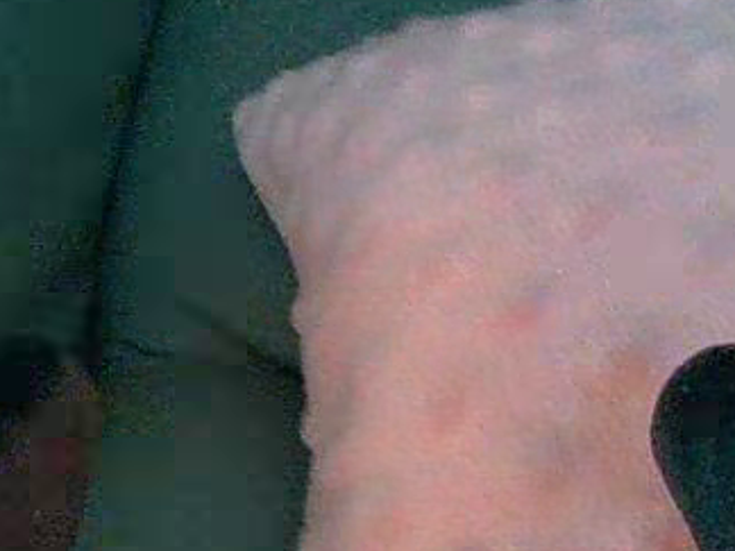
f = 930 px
**Between the spot at (57, 277) and the spot at (336, 41), how much farther out is the latter? A rough figure will do. Tell me briefly.**
Around 4 centimetres deeper.

**How long would a straight line from the spot at (482, 168) to the spot at (175, 334) be? A rough figure will do. Tell me briefly.**
12 centimetres

**Not the pixel distance, the real one: how far is the spot at (672, 488) from the spot at (336, 41)? A rough figure will do. Tell me briefly.**
approx 22 centimetres

**how far away is the spot at (182, 248) from the camera in this shot
A rough figure will do. Tell me briefly.**
That's 27 centimetres.

**Which one is farther, camera-wise: the spot at (425, 64) or the spot at (482, 168)? Tell me briefly.**
The spot at (425, 64) is the more distant one.

